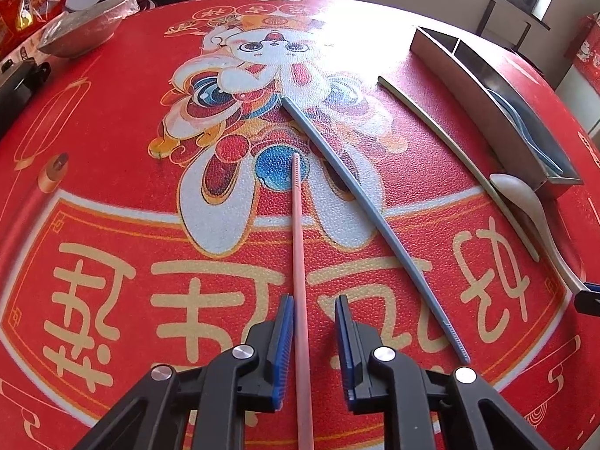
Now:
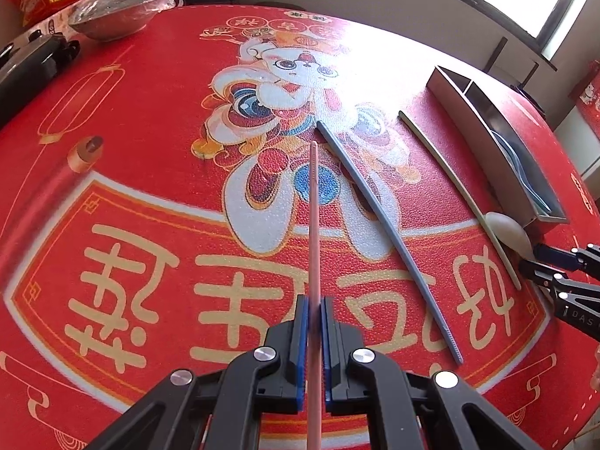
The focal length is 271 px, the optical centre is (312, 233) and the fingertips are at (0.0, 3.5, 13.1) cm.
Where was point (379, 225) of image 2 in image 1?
[357, 206]
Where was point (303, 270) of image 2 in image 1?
[267, 268]
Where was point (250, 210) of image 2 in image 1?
[206, 207]
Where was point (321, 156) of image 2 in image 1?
[287, 135]
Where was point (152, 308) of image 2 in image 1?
[113, 324]
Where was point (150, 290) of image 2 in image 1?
[110, 306]
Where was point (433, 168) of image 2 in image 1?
[423, 134]
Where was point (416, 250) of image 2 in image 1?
[406, 231]
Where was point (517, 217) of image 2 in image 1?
[526, 180]
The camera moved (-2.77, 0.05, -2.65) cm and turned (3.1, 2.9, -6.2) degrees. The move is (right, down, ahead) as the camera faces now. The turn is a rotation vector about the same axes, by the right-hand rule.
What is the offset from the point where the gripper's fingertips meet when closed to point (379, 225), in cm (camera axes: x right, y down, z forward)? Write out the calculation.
Same point in image 1: (357, 206)
Lens distortion: small
Corrected for the turn = (357, 206) rotated by (-3.1, -2.9, 6.2) degrees = (345, 225)
Shift in x = 345 - 379 = -34 px
Pixels from centre = 345 - 312 = 33 px
Depth = (focal length * move right - pixels from centre * move ahead) / shift = (271 * (-2.77) - 33 * (-2.65)) / (-34) = (-750.67 - (-87.45)) / (-34) = -663.22 / (-34) = 19.5 cm
Right of the camera = (x - centre x) * depth / focal length = (379 - 312) * 19.5 / 271 = 4.8 cm
Down from the camera = (y - centre y) * depth / focal length = (225 - 233) * 19.5 / 271 = -0.6 cm
Offset = (right, down, depth) - fingertips = (4.8, -0.6, 19.5) - (0.0, 3.5, 13.1) = (4.8, -4.1, 6.4) cm
Is that point where the fingertips would close? no
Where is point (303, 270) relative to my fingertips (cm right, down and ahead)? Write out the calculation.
Same point in image 1: (267, 268)
Lens distortion: small
Corrected for the turn = (267, 268) rotated by (-3.1, -2.9, 6.2) degrees = (248, 278)
Shift in x = 248 - 303 = -55 px
Pixels from centre = 248 - 312 = -64 px
Depth = (focal length * move right - pixels from centre * move ahead) / shift = (271 * (-2.77) - (-64) * (-2.65)) / (-55) = (-750.67 - 169.6) / (-55) = -920.27 / (-55) = 16.7 cm
Right of the camera = (x - centre x) * depth / focal length = (303 - 312) * 16.7 / 271 = -0.6 cm
Down from the camera = (y - centre y) * depth / focal length = (270 - 233) * 16.7 / 271 = 2.3 cm
Offset = (right, down, depth) - fingertips = (-0.6, 2.3, 16.7) - (0.0, 3.5, 13.1) = (-0.6, -1.2, 3.6) cm
Is that point where the fingertips would close? no
